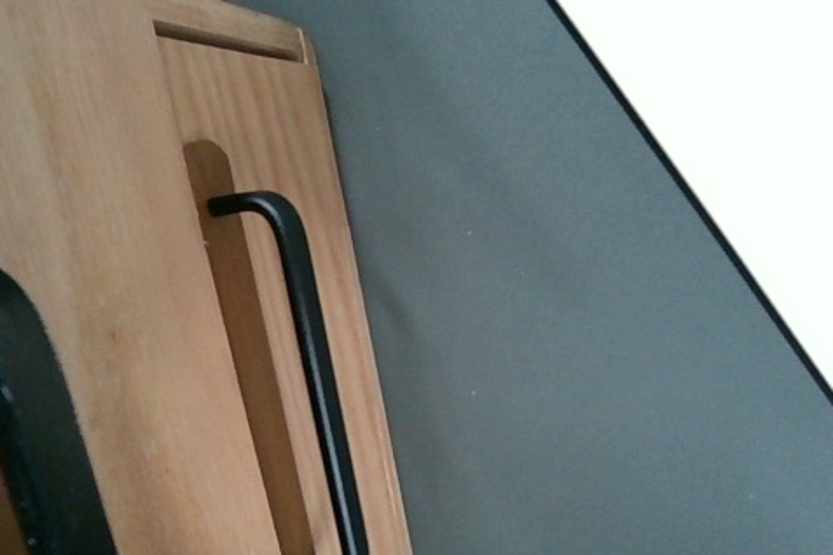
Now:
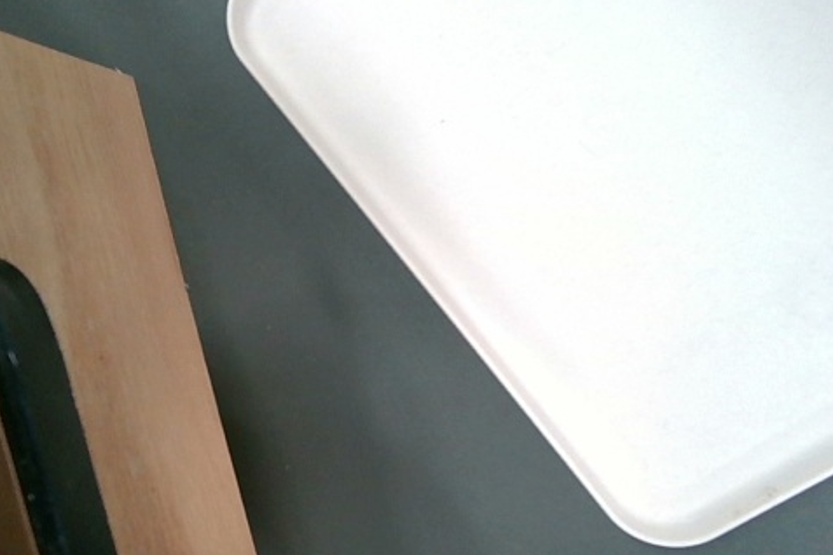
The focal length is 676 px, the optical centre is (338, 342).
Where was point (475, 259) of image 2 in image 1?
[762, 161]
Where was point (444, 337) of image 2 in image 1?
[701, 255]
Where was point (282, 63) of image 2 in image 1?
out of view
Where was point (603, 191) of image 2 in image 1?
out of view
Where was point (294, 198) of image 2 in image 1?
[525, 75]
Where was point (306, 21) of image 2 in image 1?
out of view
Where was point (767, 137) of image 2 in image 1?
out of view
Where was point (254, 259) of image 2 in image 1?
[461, 149]
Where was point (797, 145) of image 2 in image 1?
out of view
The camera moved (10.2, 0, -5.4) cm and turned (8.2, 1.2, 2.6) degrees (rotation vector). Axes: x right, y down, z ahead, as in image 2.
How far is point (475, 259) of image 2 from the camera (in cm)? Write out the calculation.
Same point in image 1: (762, 161)
Lens distortion: small
With the camera's turn undone = (762, 161) rotated by (-8.2, -1.2, -2.6) degrees = (725, 245)
Shift in x = 725 - 475 = 250 px
Pixels from centre = 725 - 338 = 387 px
Depth = (focal length × move right - pixels from centre × move ahead) / shift = (676 × 10.2 - 387 × (-5.4)) / 250 = (6895.2 - (-2089.8)) / 250 = 8985 / 250 = 35.9 cm
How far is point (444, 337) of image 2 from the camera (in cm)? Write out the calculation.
Same point in image 1: (701, 255)
Lens distortion: small
With the camera's turn undone = (701, 255) rotated by (-8.2, -1.2, -2.6) degrees = (678, 337)
Shift in x = 678 - 444 = 234 px
Pixels from centre = 678 - 338 = 340 px
Depth = (focal length × move right - pixels from centre × move ahead) / shift = (676 × 10.2 - 340 × (-5.4)) / 234 = (6895.2 - (-1836)) / 234 = 8731.2 / 234 = 37.3 cm
